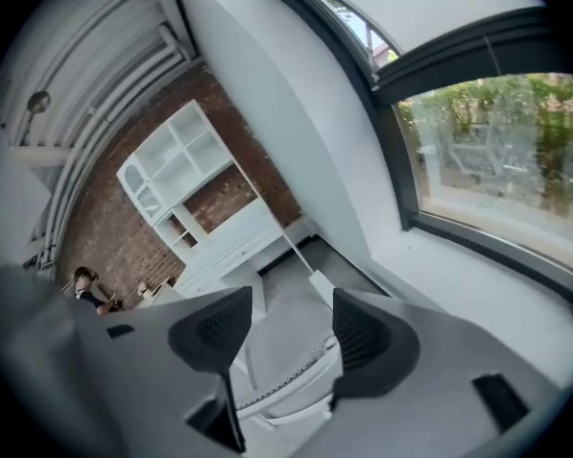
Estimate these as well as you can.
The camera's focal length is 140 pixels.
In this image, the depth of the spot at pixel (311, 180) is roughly 0.78 meters.
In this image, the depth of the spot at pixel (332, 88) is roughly 0.37 meters.
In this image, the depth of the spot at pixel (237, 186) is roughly 1.44 meters.
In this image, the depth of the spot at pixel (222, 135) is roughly 1.23 meters.
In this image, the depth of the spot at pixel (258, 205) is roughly 1.38 meters.
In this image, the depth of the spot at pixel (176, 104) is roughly 0.99 meters.
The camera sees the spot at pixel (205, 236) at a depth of 1.37 meters.
